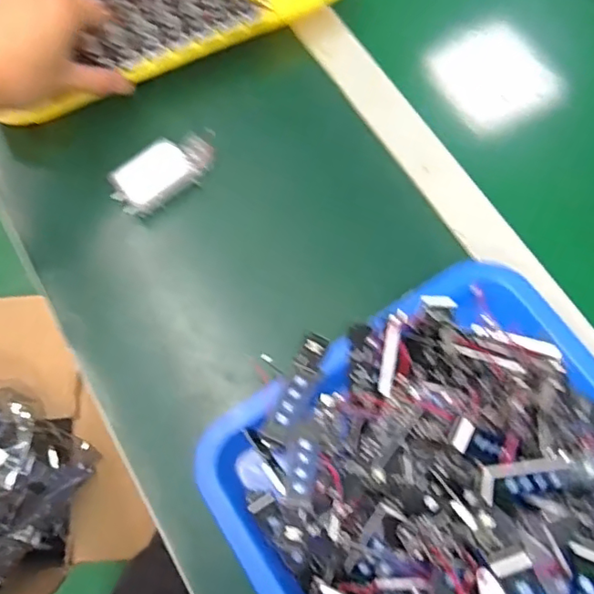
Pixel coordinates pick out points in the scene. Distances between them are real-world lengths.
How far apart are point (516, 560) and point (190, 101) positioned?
0.458 m

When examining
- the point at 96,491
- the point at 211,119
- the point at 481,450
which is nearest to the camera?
the point at 481,450

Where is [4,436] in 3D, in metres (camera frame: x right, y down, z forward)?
(-0.383, 0.184, 0.715)

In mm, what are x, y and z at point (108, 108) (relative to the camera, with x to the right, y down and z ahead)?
(-168, -164, 510)

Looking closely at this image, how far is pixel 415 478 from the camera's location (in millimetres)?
343

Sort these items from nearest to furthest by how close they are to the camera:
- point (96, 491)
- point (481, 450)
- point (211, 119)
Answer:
point (481, 450) → point (211, 119) → point (96, 491)

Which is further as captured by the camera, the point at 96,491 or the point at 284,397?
the point at 96,491

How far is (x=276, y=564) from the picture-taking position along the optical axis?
1.162 feet

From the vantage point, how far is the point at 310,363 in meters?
0.387

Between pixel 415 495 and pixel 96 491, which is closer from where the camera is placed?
pixel 415 495

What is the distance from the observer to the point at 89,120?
508 millimetres

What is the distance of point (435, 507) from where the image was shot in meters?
0.331

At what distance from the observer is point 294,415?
36.8 cm

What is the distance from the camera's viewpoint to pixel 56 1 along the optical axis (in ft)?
1.263

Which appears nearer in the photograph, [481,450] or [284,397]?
[481,450]

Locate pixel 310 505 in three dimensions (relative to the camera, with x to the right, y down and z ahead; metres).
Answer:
(0.007, 0.127, 0.340)

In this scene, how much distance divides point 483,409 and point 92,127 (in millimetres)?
400

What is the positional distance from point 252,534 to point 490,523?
0.145 metres

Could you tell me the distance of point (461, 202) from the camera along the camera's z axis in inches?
18.45

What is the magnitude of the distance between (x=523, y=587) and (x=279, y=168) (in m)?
0.428

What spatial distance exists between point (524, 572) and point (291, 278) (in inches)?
16.31

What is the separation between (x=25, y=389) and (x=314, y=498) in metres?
0.495

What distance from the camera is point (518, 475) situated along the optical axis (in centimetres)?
31.1
